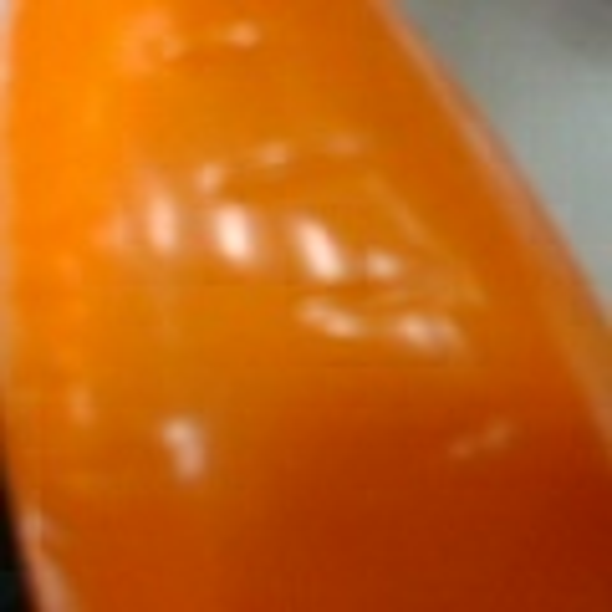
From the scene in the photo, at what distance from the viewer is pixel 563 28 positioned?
8.9cm

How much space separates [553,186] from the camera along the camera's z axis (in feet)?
0.305

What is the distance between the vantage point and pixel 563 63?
0.293 feet

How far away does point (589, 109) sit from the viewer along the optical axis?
0.296ft

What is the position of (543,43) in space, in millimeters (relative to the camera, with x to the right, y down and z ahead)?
(24, -33, 89)

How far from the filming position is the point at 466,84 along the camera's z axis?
9.0cm

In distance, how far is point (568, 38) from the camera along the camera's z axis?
0.089m

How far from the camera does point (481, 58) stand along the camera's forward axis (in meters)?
0.089

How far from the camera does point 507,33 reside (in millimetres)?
88

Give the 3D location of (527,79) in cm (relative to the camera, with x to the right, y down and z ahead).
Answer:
(2.2, -2.9, 8.9)

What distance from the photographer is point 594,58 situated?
0.090m
